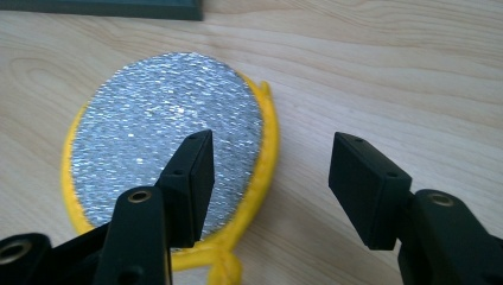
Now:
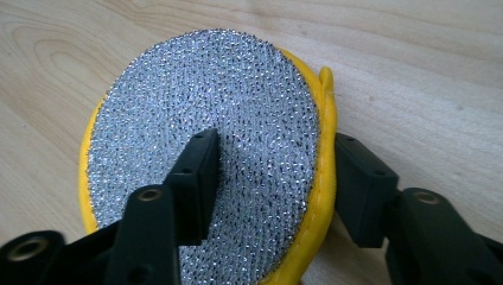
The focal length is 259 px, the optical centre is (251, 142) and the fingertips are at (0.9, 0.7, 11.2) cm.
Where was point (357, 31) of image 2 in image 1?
[285, 60]
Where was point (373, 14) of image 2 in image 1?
[295, 50]
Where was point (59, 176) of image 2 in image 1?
[30, 175]
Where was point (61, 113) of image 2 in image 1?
[35, 120]
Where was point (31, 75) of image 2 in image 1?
[4, 87]
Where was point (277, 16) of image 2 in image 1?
[228, 48]
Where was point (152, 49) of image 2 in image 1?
[133, 64]
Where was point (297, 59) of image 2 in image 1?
[244, 75]
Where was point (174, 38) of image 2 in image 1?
[151, 57]
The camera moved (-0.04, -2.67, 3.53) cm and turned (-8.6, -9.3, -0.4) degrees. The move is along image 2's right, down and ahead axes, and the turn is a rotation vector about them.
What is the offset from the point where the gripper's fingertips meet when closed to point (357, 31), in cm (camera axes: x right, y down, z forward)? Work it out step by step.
In image 1: (285, 60)
Lens distortion: small, but the parallax is too slight for a reliable depth
Depth by eye ≈ 12.2 cm
Right of the camera = (x - centre x) · depth / focal length = (357 - 251) · 12.2 / 259 = 5.0 cm
Down from the camera = (y - centre y) · depth / focal length = (31 - 142) · 12.2 / 259 = -5.2 cm
From the fingertips = (right, down, depth) - fingertips = (5.0, -5.2, 12.2) - (0.9, 0.7, 11.2) = (4.1, -5.9, 1.0) cm
Between the fingers? no
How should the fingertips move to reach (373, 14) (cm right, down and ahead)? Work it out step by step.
In image 1: (295, 50)
Lens distortion: small
With the camera's turn undone = (295, 50) rotated by (8.6, 9.3, 0.4) degrees = (346, -2)
Disparity in x = 346 - 373 = -27 px
Pixels from centre = 346 - 251 = 95 px
Depth = (focal length · move right - pixels from centre · move ahead) / disparity = (259 · (-0.04) - 95 · 3.53) / (-27) = (-10.36 - 335.35) / (-27) = -345.71 / (-27) = 12.8 cm
Right of the camera = (x - centre x) · depth / focal length = (373 - 251) · 12.8 / 259 = 6.0 cm
Down from the camera = (y - centre y) · depth / focal length = (14 - 142) · 12.8 / 259 = -6.3 cm
From the fingertips = (right, down, depth) - fingertips = (6.0, -6.3, 12.8) - (0.9, 0.7, 11.2) = (5.1, -7.0, 1.6) cm
Between the fingers? no
